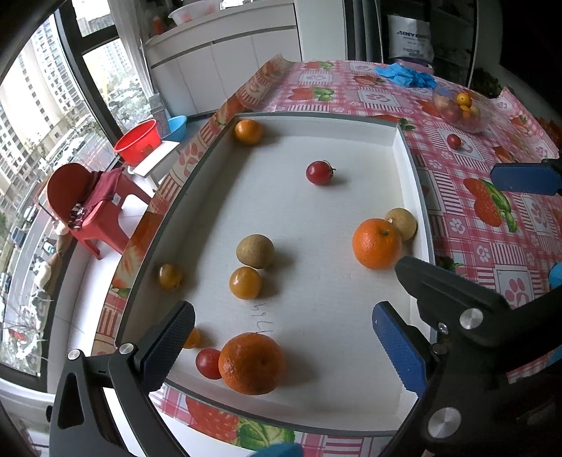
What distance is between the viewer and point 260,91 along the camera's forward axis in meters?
0.359

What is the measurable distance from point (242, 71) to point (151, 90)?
0.730 metres

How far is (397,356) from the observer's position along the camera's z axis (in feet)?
0.224

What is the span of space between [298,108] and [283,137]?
101mm

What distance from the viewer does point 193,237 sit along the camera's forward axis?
193 mm

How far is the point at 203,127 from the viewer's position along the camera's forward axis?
9.48 inches

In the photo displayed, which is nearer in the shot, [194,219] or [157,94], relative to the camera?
[194,219]

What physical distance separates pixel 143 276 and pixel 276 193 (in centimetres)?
14.3

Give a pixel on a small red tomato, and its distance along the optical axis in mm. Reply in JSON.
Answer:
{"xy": [208, 363], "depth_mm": 116}

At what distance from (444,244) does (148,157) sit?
53.93 inches

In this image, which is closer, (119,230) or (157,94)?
(119,230)

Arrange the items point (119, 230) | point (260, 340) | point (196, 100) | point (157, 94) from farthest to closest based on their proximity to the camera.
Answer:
1. point (196, 100)
2. point (157, 94)
3. point (119, 230)
4. point (260, 340)

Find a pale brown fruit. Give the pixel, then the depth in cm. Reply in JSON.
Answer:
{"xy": [402, 223], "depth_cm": 14.8}

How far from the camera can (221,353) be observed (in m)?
0.108

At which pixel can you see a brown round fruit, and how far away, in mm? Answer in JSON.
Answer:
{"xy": [255, 250], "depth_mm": 152}

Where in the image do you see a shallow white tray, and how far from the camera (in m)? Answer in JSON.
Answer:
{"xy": [411, 176], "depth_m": 0.168}

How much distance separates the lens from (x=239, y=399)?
0.118m

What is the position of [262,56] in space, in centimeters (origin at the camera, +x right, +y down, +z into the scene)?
(-13.8, -119.5, 102.8)

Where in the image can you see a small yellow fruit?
(192, 338)

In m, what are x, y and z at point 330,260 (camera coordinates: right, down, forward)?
(0.036, 0.015, 0.165)

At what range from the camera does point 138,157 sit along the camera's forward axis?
41.40 inches

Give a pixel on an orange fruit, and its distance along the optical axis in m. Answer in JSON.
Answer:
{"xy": [248, 131], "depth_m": 0.237}

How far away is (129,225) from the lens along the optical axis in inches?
40.09
